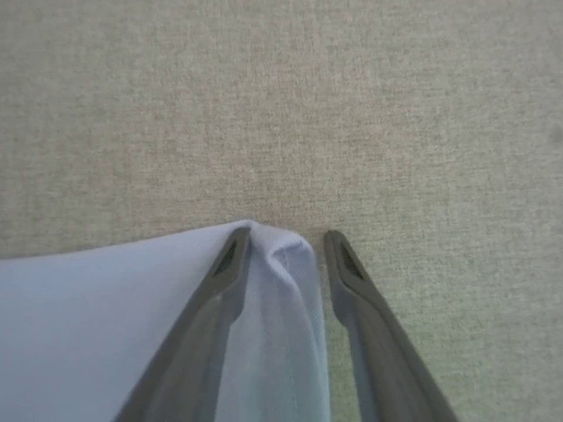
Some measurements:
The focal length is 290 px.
Question: Report the point-to-point distance between the garment seen at [277, 282] and point [276, 310]. Use m. Digits only.
Answer: 0.010

Question: The garment seen at [277, 282] closer than 0.2 meters to the lens? Answer yes or no.
Answer: Yes

Question: From where this photo was taken, how far away is point [393, 53]? Use m. Digits only.
Answer: 0.104

Question: Guess how far point [213, 176] is from the lens. Use m. Digits only.
Answer: 0.097

Question: How far from the camera would you say point [228, 37] is? Use m. Digits only.
Answer: 0.103

